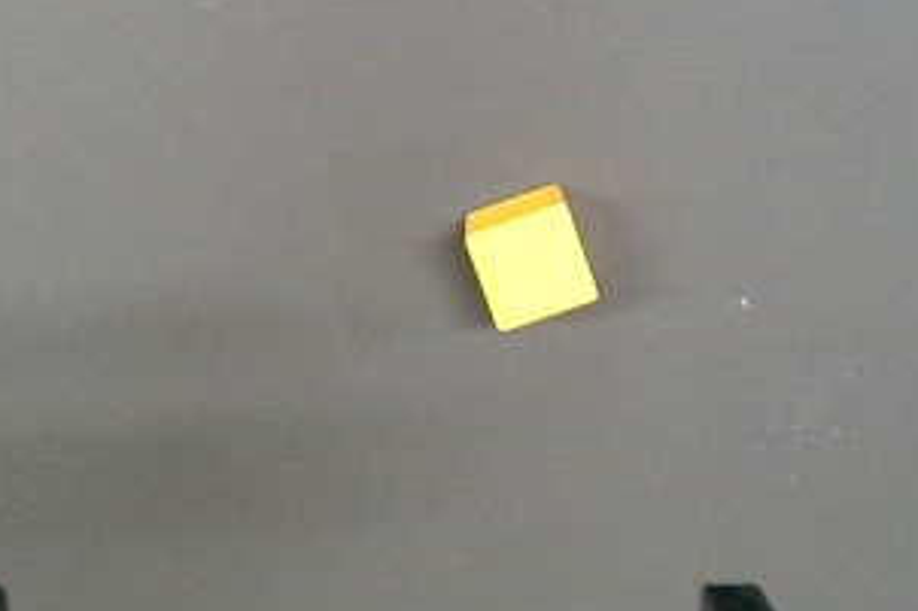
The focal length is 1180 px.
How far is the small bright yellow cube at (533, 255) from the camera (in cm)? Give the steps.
Actual size ≈ 4.9 cm
Edges: (477, 276), (578, 240)
Size in the image = √((578 - 477)² + (276 - 240)²) = 107 px
Depth = focal length × actual size / size in the image = 1180 × 4.9 / 107 = 54.0 cm
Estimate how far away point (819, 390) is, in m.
0.613
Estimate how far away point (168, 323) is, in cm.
62.1
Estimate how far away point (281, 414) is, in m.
0.629
